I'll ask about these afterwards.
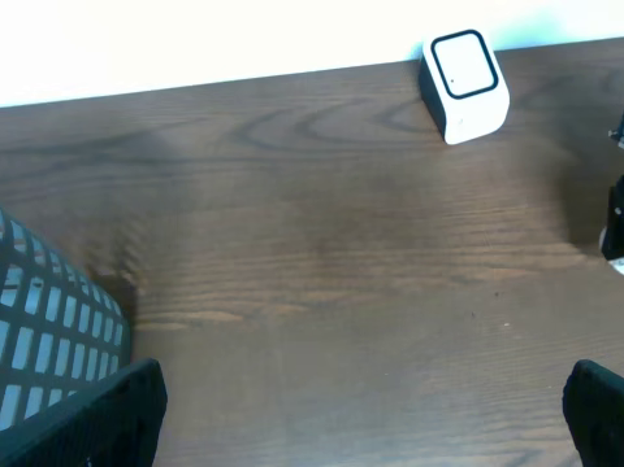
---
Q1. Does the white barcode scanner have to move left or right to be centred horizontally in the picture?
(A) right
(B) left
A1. B

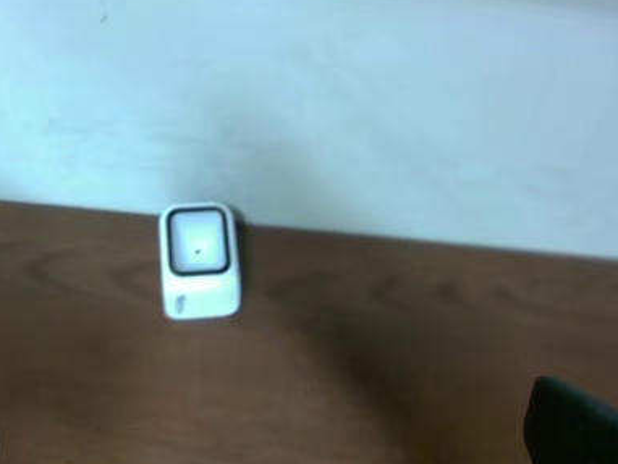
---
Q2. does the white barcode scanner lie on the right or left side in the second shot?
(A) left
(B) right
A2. A

